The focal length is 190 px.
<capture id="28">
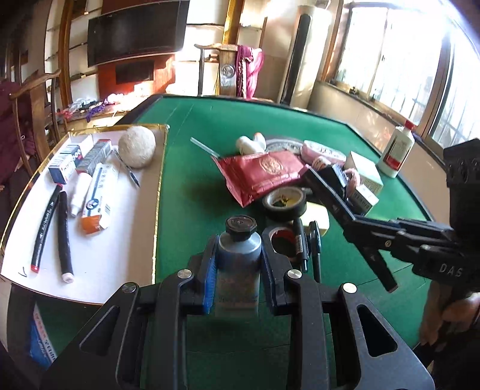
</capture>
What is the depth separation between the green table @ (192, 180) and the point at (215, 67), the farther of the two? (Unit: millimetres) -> 1469 millimeters
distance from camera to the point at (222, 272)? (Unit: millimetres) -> 101 millimeters
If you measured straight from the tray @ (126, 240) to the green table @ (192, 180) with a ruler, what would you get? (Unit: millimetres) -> 137 millimeters
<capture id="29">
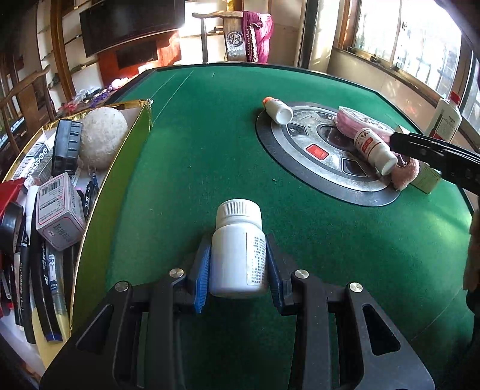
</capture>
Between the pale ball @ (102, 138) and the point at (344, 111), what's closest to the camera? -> The pale ball @ (102, 138)
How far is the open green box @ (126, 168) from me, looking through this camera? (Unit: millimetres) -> 151 millimeters
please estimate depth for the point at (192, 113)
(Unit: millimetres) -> 252 millimeters
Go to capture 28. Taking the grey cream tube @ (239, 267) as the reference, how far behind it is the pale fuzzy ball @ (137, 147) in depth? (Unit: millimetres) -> 140 millimeters
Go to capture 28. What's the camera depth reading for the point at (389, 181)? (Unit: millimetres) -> 397 millimeters
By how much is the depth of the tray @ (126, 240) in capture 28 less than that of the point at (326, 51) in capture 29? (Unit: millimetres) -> 1076 millimeters
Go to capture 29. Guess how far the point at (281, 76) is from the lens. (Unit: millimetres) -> 409 millimeters
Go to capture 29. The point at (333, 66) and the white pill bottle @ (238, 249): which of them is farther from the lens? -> The point at (333, 66)
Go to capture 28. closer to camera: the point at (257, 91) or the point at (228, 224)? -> The point at (228, 224)
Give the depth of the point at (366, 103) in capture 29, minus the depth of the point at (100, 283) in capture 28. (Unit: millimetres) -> 234 millimeters
